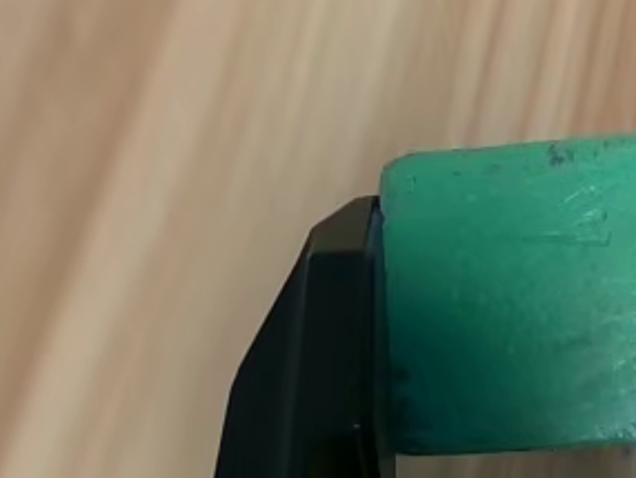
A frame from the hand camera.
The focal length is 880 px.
The depth of the green block at (534,292) is 4.4 in.
Pixel (287,239) is at a depth of 7.9 in.
Between pixel (479,305) and pixel (632,63), the object deeper in the scene is pixel (632,63).
Measured point to point, pixel (152,394) and the green block at (534,292) are 4.3 in apart.
In camera coordinates, pixel (612,232) has a depth of 4.4 in.
Measured from the camera, pixel (448,334) is 4.5 in away.
Pixel (290,427) lies at roughly 3.3 in from the camera.
Pixel (152,394) is at a depth of 7.8 in.
